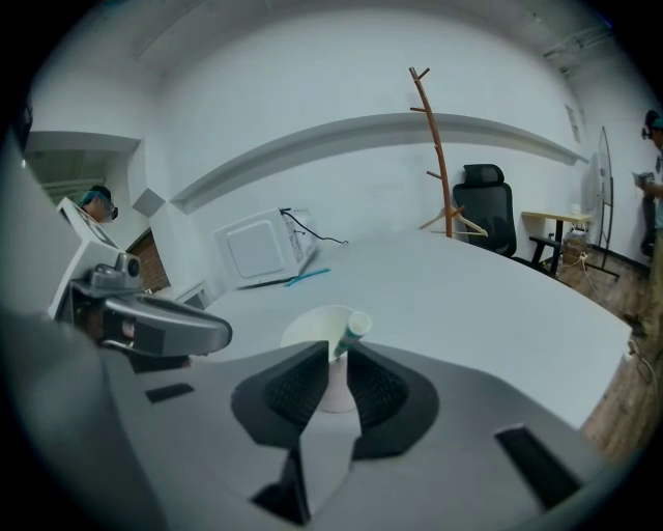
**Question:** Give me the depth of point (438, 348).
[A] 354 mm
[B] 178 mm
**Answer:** [B] 178 mm

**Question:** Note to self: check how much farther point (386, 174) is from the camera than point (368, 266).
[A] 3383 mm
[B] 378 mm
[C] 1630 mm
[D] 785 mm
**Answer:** [B] 378 mm

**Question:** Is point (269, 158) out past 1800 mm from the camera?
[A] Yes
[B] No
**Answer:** [B] No

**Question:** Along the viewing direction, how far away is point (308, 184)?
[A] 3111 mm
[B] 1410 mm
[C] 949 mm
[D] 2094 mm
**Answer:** [C] 949 mm

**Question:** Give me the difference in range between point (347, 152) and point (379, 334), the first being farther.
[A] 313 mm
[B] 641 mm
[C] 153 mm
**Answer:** [B] 641 mm

